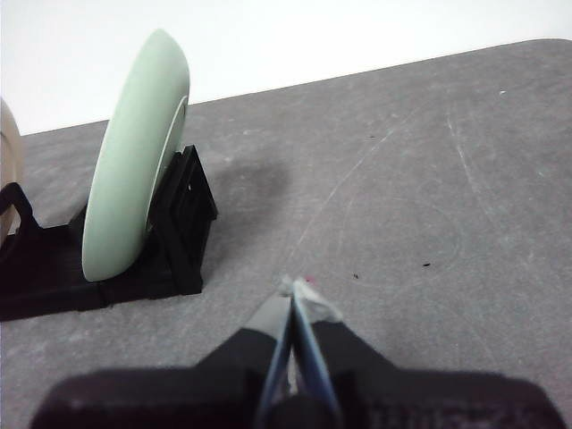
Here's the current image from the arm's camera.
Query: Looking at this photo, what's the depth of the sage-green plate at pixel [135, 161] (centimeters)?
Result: 24 centimeters
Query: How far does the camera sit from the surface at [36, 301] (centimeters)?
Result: 32 centimeters
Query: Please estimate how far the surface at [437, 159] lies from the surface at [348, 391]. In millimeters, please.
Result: 396 millimeters
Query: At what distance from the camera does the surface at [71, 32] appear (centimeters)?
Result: 70 centimeters
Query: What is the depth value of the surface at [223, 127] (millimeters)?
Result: 621 millimeters
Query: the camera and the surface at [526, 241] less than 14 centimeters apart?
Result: no
